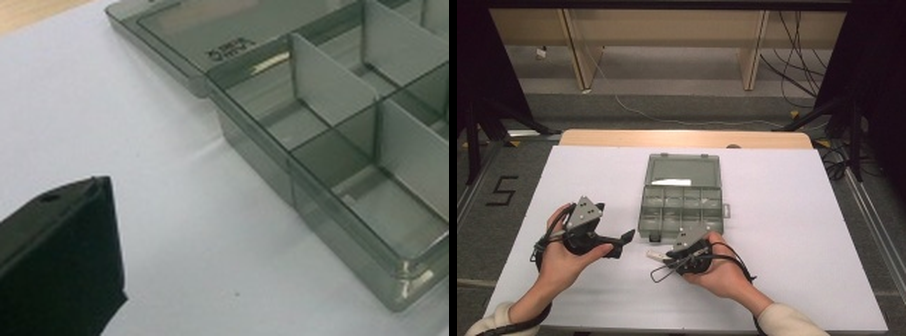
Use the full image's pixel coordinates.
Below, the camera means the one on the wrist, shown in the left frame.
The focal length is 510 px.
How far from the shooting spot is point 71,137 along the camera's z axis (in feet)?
0.926

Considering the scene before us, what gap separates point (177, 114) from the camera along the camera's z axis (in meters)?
0.283

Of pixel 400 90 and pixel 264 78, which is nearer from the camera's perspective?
pixel 400 90

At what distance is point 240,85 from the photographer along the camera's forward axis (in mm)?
253

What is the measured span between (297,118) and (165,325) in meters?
0.120

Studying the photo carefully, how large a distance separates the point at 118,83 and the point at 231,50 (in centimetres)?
7.0

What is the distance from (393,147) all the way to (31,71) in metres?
0.223

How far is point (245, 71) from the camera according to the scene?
0.818ft

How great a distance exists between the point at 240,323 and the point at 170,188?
0.077m

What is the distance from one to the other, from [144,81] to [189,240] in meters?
0.118

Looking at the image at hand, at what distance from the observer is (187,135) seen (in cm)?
27.0

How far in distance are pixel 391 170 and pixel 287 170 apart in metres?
0.057

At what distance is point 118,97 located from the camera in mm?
299

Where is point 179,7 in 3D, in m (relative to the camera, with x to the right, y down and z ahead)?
(-0.028, -0.106, 0.345)

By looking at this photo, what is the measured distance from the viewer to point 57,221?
82mm

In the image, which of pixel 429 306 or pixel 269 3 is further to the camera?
pixel 269 3

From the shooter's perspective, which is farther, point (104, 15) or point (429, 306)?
point (104, 15)

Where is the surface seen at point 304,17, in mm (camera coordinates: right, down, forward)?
(52, -98, 326)

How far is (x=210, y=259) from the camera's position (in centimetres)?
21.8

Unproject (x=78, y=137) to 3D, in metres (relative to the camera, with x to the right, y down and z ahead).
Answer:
(-0.073, -0.016, 0.281)

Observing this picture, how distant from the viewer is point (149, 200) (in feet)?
0.802

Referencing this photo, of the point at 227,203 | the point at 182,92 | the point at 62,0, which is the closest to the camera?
the point at 227,203

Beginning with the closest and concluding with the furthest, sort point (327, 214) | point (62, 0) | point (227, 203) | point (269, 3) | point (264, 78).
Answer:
1. point (327, 214)
2. point (227, 203)
3. point (264, 78)
4. point (269, 3)
5. point (62, 0)
